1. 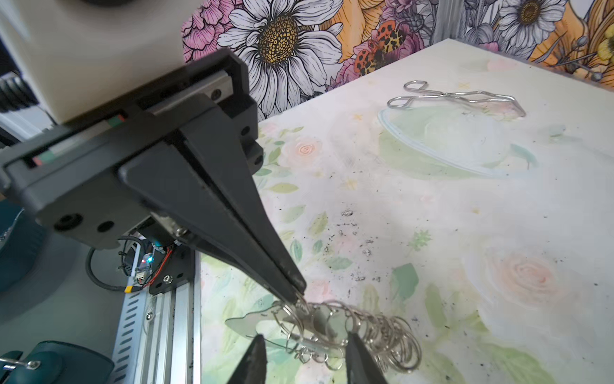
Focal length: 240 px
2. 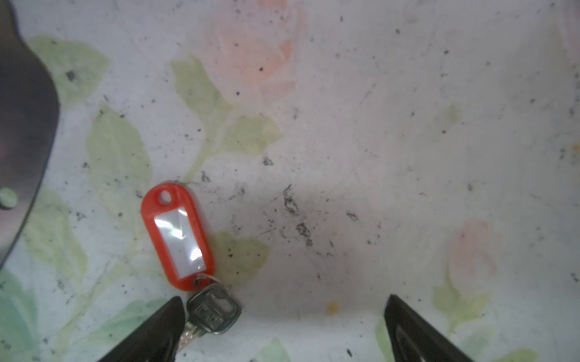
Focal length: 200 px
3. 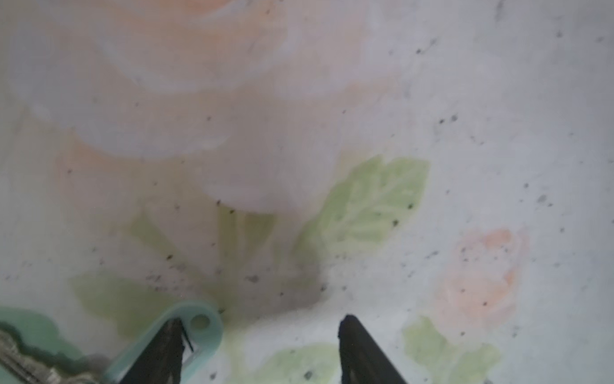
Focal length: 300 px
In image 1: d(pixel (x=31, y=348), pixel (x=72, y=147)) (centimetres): 50
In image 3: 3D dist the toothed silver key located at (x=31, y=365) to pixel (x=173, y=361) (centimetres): 5
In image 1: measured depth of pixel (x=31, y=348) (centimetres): 35
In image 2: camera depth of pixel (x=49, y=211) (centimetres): 9
